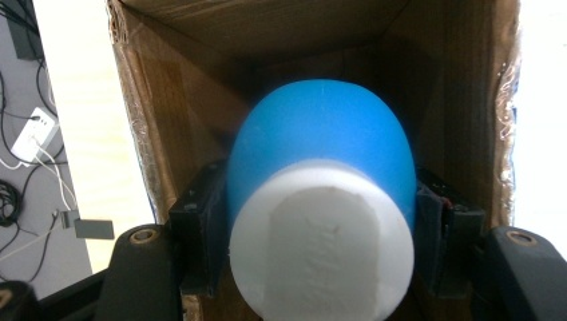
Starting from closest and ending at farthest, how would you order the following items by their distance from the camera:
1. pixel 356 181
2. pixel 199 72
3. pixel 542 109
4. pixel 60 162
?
pixel 356 181
pixel 199 72
pixel 542 109
pixel 60 162

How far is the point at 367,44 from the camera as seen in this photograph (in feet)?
0.69

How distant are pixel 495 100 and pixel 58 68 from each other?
35.7cm

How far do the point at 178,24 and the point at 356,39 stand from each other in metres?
0.13

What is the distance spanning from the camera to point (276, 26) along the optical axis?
12.1 cm

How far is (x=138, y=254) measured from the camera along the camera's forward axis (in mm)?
63

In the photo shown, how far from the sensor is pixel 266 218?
0.198 ft

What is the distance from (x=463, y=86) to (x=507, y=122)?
0.083 ft

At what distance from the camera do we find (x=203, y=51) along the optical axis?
129 millimetres

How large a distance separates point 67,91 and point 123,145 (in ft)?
0.26

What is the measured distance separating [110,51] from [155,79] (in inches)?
9.17

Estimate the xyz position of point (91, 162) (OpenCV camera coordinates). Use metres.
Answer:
(-0.198, 0.002, 0.298)

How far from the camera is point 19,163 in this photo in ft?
3.58

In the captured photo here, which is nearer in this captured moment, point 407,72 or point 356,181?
point 356,181

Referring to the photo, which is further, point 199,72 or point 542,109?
point 542,109

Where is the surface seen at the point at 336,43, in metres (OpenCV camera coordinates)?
(0.035, -0.079, 0.194)

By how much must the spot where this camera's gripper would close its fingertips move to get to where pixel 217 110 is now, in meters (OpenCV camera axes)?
(-0.041, -0.032, 0.025)

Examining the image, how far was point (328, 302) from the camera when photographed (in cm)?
6.2

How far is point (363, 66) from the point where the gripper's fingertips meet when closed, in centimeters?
14.2

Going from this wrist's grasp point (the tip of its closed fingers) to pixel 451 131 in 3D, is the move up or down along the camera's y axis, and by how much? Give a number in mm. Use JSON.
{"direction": "up", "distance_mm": 17}

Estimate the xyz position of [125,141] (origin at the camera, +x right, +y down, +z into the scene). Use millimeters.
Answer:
(-157, -20, 286)

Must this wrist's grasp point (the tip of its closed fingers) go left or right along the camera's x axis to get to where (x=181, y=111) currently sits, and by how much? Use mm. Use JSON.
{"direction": "left", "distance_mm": 47}

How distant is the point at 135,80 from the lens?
82mm

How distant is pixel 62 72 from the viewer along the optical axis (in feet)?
0.93

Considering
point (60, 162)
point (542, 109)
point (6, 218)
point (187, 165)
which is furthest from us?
point (6, 218)

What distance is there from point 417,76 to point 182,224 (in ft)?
0.37

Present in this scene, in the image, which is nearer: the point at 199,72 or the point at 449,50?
the point at 449,50
